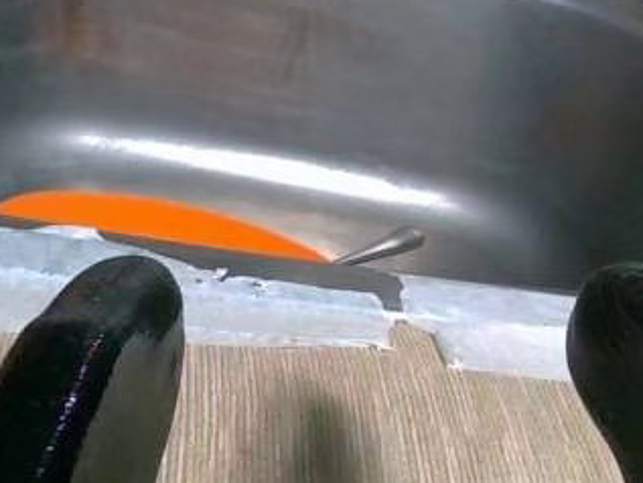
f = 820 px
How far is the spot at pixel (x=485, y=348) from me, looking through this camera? Approx. 19.9 centimeters.
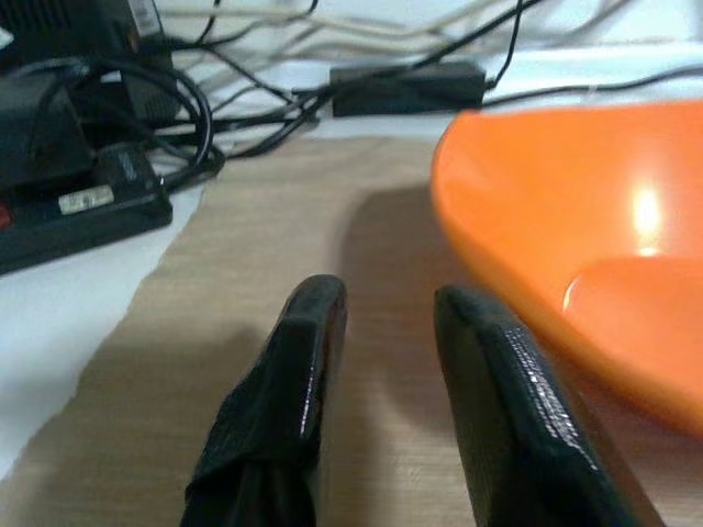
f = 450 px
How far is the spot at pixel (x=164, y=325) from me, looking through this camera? Approx. 17.6 centimeters.
